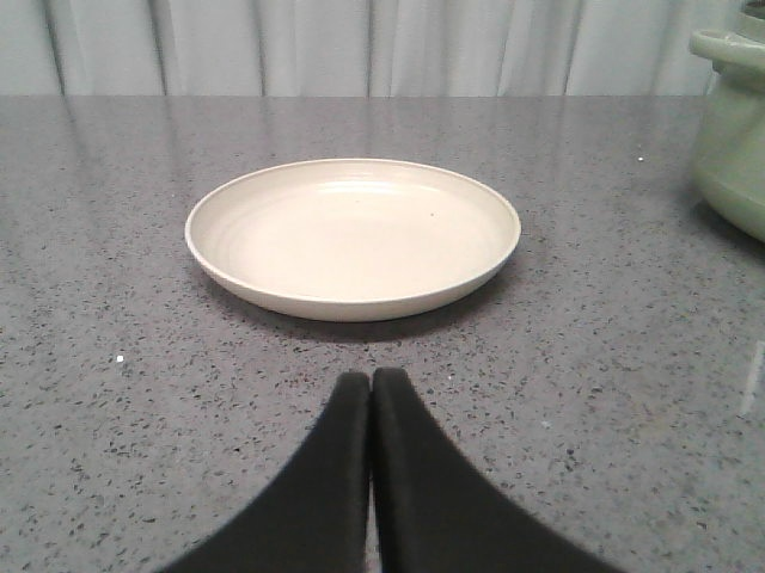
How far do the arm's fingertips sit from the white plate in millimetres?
263
